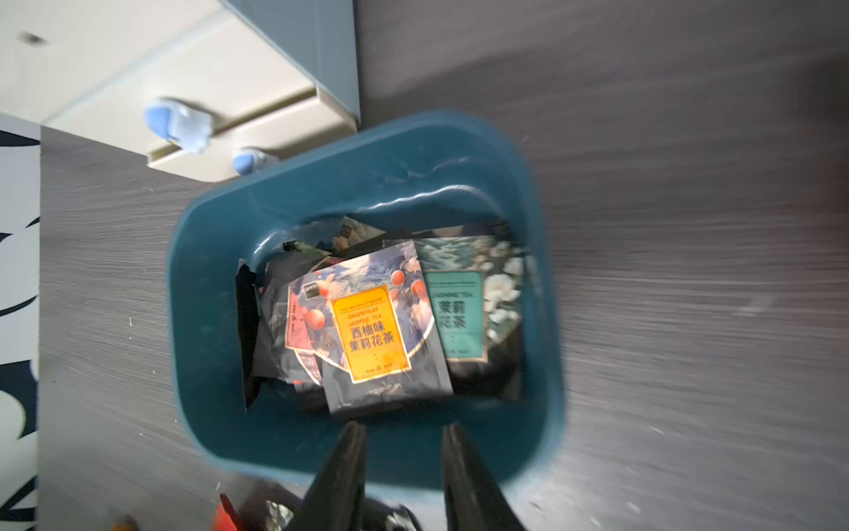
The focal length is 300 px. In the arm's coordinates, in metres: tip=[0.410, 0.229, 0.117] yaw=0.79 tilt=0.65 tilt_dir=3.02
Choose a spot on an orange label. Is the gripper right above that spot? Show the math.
Orange label: at (372, 344)
Where the gripper would land: (473, 370)
Offset right in the picture: about -0.054 m
Offset up in the picture: about 0.012 m
Picture right, in the arm's axes = (cos(yaw), sin(yaw)) = (cos(0.79), sin(0.79)) = (0.704, 0.710)
Picture up, in the arm's axes = (-sin(yaw), cos(yaw)) = (-0.710, 0.704)
Move = offset right * picture right + offset up * picture up = -0.054 * (0.704, 0.710) + 0.012 * (-0.710, 0.704) = (-0.047, -0.030) m
Goal = tip + move = (0.410, 0.229) + (-0.047, -0.030) = (0.363, 0.199) m
Length of the move = sqrt((-0.047)^2 + (-0.030)^2) = 0.056 m
Lined up (within 0.02 m)? 0.056 >= 0.02, so no
